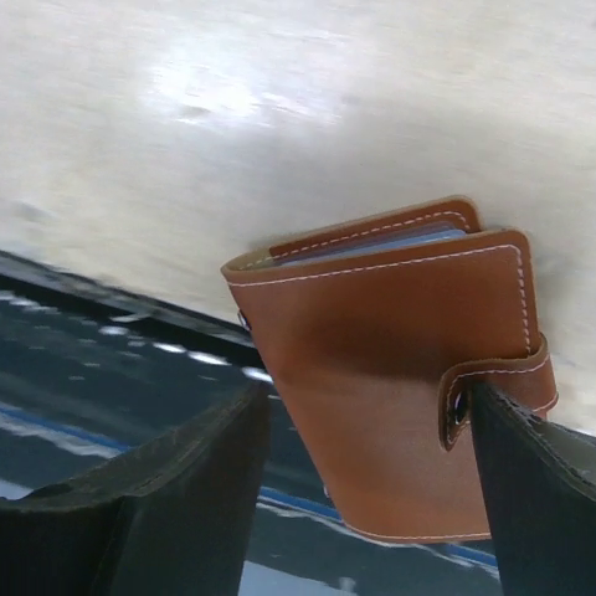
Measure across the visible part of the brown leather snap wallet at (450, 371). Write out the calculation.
Physical size ≈ 7.4 cm
Edge pixels: (288, 411), (546, 348)
Size in the image = √((546 - 288)² + (411 - 348)²) = 266 px
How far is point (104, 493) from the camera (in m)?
0.070
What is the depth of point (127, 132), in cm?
14.4
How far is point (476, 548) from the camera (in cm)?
20.4
